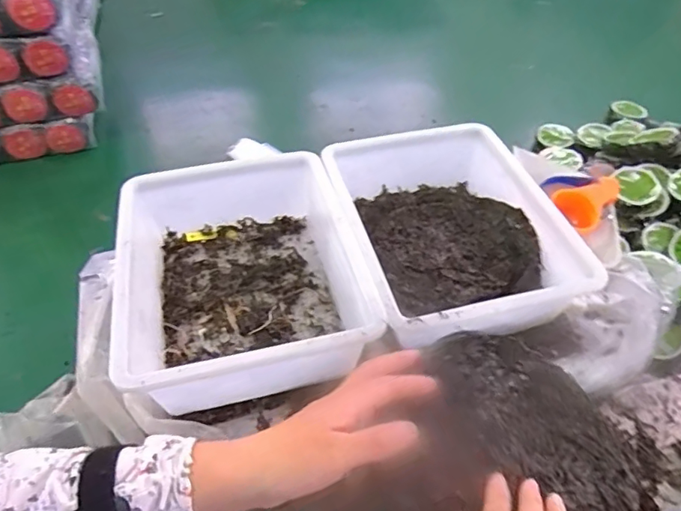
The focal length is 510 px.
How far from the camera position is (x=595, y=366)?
2.217ft

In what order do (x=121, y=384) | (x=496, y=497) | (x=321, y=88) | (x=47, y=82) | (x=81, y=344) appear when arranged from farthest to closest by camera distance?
(x=321, y=88), (x=47, y=82), (x=81, y=344), (x=121, y=384), (x=496, y=497)

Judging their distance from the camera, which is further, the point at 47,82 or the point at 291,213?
the point at 47,82

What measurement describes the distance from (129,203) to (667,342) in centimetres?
154.3

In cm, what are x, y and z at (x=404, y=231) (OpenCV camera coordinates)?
(9.5, -3.6, 76.6)

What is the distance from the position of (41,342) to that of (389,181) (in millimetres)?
1355

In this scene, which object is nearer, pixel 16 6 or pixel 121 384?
pixel 121 384

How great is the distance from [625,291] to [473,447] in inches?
17.74

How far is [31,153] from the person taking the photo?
223.9 cm

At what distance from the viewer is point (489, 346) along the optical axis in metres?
0.445

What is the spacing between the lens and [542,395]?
1.449 feet

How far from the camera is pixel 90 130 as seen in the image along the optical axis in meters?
2.286

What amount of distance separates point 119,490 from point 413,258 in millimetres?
498

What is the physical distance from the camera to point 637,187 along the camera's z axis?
68.58 inches

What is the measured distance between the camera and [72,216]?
2065 mm

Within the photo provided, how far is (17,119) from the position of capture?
2156mm

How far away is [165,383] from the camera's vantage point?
0.506 metres

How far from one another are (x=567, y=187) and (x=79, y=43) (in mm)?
2229

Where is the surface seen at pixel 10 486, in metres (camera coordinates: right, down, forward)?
(-0.193, 0.135, 0.307)

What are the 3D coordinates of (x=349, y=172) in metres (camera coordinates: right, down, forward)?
(0.015, -0.134, 0.836)

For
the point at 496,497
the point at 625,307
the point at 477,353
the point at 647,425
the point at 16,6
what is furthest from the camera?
the point at 16,6

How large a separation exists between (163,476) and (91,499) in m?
0.043
